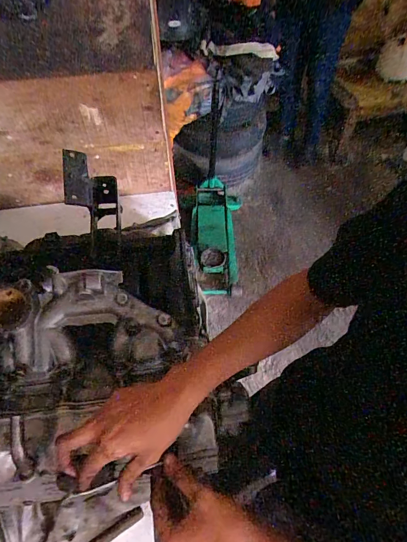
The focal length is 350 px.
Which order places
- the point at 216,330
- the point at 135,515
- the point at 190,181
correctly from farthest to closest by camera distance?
the point at 190,181, the point at 216,330, the point at 135,515

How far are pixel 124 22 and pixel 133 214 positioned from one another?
1.467 ft

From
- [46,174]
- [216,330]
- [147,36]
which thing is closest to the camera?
[147,36]

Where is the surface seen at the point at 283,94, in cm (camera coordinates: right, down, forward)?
(42.1, -93.6, 184.6)

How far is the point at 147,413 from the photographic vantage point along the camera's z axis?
37.2 cm

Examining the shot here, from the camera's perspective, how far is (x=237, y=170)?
199.9 cm

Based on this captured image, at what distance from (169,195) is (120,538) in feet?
2.649

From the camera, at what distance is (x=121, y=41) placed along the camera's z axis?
0.724 meters

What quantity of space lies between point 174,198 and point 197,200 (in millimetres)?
786

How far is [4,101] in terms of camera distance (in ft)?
2.450

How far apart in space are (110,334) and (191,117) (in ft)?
4.514

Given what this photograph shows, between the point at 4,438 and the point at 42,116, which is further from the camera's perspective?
the point at 42,116

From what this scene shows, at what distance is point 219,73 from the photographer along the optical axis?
1542mm

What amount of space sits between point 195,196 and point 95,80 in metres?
1.068

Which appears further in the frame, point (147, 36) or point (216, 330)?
point (216, 330)

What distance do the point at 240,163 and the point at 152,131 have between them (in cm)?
123.0

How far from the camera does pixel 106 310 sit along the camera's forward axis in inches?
18.38

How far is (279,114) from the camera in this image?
193.3 cm

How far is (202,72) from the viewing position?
61.83 inches

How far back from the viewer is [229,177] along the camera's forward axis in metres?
1.885

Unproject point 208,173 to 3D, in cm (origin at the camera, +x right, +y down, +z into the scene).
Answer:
(2.8, -57.2, 204.9)

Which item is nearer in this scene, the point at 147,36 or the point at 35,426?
the point at 35,426

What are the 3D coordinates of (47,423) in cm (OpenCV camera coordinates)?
(-18.7, 18.2, 41.8)
